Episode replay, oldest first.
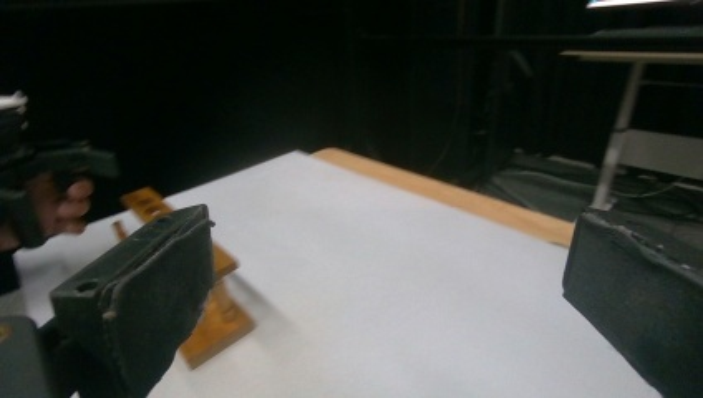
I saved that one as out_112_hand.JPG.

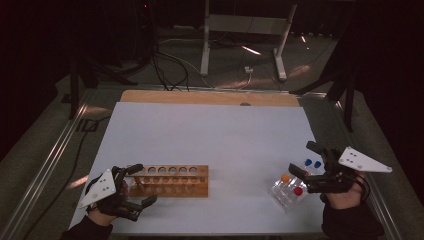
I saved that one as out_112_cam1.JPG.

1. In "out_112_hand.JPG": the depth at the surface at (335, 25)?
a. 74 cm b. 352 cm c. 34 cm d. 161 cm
d
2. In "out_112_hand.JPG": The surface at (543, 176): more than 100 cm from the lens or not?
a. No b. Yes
b
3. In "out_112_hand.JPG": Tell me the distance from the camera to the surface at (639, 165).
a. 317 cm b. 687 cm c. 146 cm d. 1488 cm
c
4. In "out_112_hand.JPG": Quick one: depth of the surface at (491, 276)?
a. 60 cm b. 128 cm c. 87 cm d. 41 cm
d
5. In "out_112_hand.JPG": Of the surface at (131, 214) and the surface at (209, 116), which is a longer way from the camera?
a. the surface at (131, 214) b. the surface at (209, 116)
b
